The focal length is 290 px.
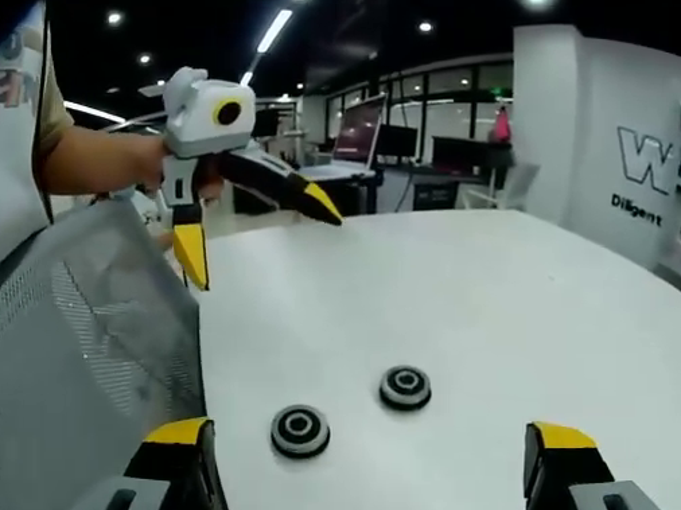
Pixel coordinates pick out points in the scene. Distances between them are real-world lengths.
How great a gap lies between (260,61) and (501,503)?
4.637 metres

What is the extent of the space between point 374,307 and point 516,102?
2481 mm

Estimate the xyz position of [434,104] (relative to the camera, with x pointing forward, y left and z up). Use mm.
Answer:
(3486, -1251, 2177)

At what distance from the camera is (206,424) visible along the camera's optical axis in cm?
9.4

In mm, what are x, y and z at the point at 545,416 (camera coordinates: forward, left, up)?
(178, -185, -144)

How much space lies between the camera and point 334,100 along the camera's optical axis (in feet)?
15.710

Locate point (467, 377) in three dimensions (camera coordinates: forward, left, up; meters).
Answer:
(0.237, -0.122, -0.117)

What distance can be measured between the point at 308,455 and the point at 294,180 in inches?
9.08

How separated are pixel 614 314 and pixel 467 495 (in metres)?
0.451

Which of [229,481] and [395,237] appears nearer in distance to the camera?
[229,481]

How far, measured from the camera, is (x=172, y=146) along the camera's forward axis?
0.691 ft

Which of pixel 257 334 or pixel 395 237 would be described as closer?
pixel 257 334

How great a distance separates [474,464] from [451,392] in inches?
3.07

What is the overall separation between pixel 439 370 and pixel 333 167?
832 mm

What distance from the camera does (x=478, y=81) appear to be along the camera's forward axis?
2.754 m

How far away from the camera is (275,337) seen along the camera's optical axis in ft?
0.983

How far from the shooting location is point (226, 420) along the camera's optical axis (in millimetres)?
193

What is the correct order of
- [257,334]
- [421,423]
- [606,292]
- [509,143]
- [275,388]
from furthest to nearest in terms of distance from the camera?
[509,143] > [606,292] > [257,334] > [275,388] > [421,423]

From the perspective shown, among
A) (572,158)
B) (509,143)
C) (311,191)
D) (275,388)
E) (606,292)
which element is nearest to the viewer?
(275,388)

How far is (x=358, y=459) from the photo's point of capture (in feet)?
0.544

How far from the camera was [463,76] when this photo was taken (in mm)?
2905

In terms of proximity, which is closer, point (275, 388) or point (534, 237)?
point (275, 388)

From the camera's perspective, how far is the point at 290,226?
672 millimetres
